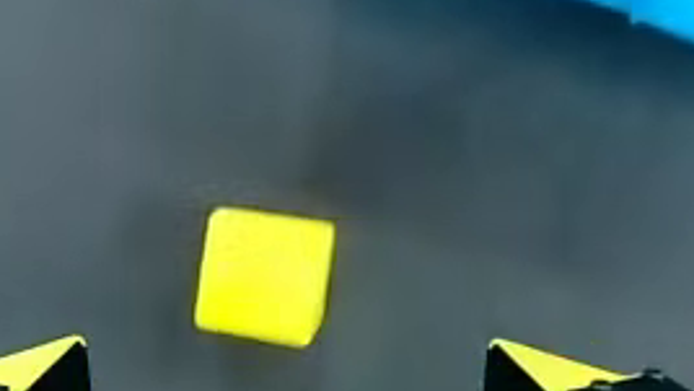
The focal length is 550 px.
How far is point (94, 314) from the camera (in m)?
0.168
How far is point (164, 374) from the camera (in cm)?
16.2
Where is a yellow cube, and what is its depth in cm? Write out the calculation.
Position in the image: (262, 291)
Edges: (200, 267), (328, 286)
Apparent size = √((328 − 200)² + (286 − 267)²) = 129 px
True size ≈ 3.2 cm
Distance from the camera = focal length × true size / apparent size = 550 × 3.2 / 129 = 13.6 cm
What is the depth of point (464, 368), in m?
0.150
